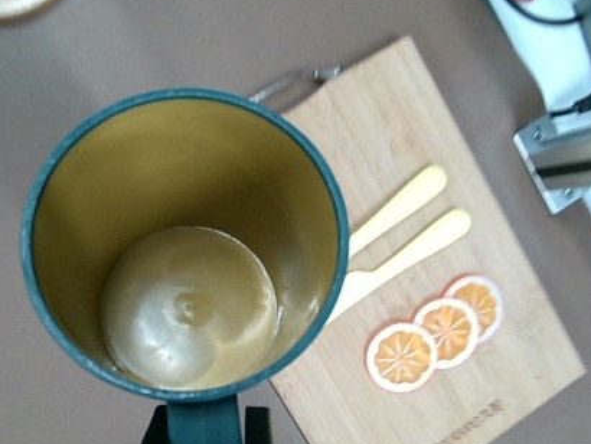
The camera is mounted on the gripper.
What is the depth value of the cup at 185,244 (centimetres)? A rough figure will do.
22 cm

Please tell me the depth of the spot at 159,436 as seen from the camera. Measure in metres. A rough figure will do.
0.14 m

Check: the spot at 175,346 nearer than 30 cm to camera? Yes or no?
Yes

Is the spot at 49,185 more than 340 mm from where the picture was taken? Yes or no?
No

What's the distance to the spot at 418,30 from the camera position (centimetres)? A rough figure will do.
49 cm

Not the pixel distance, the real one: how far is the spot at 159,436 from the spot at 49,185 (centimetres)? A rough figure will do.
7 cm

